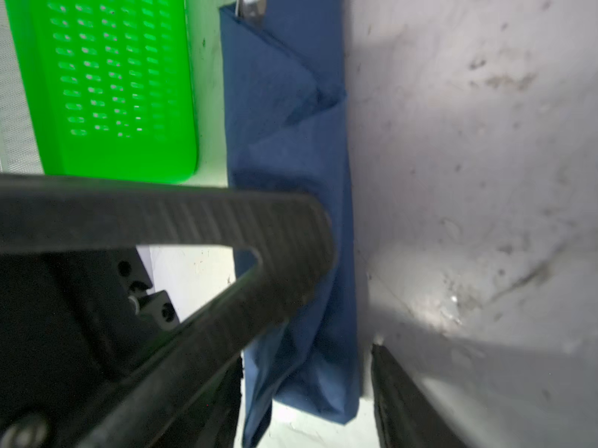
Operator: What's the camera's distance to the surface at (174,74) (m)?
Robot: 0.202 meters, roughly.
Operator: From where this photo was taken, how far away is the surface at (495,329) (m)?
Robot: 0.066 meters from the camera.
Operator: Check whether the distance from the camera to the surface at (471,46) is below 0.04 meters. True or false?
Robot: false
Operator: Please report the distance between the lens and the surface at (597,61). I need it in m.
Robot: Roughly 0.045 meters from the viewpoint.
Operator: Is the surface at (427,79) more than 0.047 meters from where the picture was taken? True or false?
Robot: true
